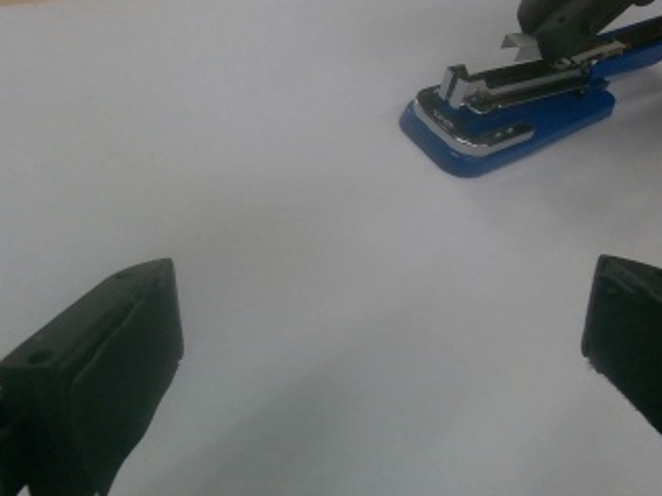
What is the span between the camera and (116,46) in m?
0.268

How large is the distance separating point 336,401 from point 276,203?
3.62 inches

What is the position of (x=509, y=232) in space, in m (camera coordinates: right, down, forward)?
(0.082, -0.007, 0.203)

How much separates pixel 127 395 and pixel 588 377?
157mm

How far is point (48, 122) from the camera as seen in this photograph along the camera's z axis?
0.220 m

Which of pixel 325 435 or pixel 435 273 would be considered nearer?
pixel 325 435

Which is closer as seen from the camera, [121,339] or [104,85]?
[121,339]

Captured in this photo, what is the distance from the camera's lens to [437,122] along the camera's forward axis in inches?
8.77

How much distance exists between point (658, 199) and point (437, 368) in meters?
0.164

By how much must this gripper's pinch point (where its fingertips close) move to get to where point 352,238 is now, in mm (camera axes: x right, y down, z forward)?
(-2, -12, 79)

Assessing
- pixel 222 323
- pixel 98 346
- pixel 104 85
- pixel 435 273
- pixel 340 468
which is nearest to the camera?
pixel 98 346

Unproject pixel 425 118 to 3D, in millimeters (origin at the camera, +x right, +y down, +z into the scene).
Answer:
(48, -66, 228)

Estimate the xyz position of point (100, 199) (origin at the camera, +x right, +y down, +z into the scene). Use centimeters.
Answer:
(-9.9, -2.1, 19.3)

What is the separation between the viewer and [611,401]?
156 millimetres

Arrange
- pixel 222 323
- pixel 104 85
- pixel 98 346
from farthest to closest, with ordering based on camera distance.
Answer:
pixel 104 85 > pixel 222 323 > pixel 98 346

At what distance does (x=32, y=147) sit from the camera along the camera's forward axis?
209mm

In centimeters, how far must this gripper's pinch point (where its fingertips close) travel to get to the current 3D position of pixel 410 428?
6.1

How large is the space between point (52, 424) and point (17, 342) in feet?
0.377

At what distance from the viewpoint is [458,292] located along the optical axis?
18.0 cm

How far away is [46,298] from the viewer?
0.161 m

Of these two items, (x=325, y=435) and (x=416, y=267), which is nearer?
(x=325, y=435)

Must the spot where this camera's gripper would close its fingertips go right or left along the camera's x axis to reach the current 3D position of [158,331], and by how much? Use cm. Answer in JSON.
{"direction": "left", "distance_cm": 4.2}

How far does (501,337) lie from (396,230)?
0.204 feet

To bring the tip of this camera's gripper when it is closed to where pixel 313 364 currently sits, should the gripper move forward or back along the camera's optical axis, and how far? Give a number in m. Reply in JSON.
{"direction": "forward", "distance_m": 0.042}

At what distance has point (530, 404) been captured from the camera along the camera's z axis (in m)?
0.153

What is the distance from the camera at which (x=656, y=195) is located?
23.1 centimetres

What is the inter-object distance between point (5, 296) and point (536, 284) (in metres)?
0.204
